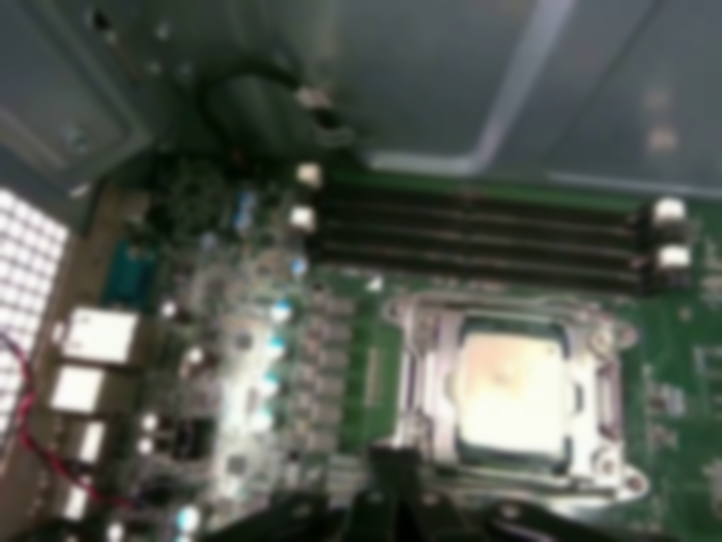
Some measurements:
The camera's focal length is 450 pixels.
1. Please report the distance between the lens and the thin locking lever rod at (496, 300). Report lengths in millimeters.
roughly 182 mm
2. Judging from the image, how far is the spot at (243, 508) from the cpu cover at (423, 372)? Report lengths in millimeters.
roughly 83 mm
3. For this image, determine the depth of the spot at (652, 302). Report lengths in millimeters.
roughly 184 mm
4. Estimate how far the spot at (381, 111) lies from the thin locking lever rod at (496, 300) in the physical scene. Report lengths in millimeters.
roughly 88 mm
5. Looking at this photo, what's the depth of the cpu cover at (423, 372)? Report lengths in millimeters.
roughly 171 mm
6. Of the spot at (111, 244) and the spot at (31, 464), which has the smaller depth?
the spot at (31, 464)
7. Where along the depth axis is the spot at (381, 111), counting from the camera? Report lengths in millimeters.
roughly 170 mm
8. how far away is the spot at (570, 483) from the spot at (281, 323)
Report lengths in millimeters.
roughly 123 mm
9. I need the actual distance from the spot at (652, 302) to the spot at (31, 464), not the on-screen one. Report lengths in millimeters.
roughly 239 mm
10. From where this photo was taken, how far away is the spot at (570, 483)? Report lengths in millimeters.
roughly 160 mm
